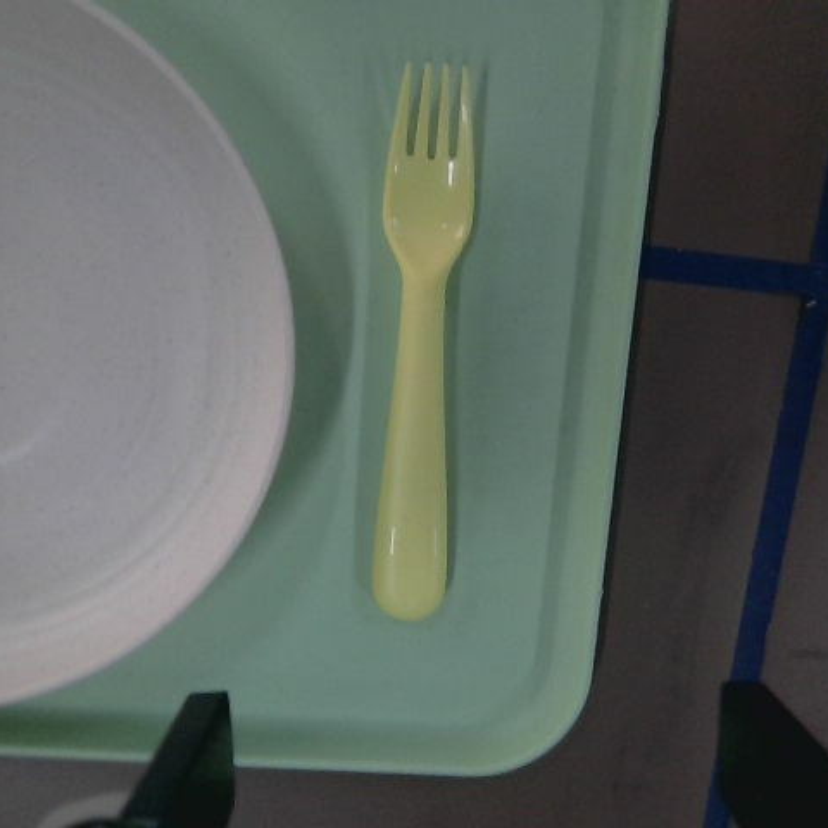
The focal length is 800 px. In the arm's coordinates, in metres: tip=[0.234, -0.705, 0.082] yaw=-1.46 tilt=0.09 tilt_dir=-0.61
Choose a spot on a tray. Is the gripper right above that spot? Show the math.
Tray: at (473, 689)
Spot straight below the gripper: (438, 602)
Offset right in the picture ≈ 0.011 m
Offset up in the picture ≈ -0.029 m
Picture right, in the arm's axes = (cos(yaw), sin(yaw)) = (cos(-1.46), sin(-1.46)) = (0.111, -0.994)
Picture up, in the arm's axes = (-sin(yaw), cos(yaw)) = (0.994, 0.111)
Move = offset right × picture right + offset up × picture up = 0.011 × (0.111, -0.994) + (-0.029) × (0.994, 0.111) = (-0.028, -0.014) m
Goal = tip + move = (0.234, -0.705) + (-0.028, -0.014) = (0.206, -0.719) m
Length of the move = √((-0.028)² + (-0.014)²) = 0.031 m
Lined up (within 0.02 m)? 0.031 ≥ 0.02, so no
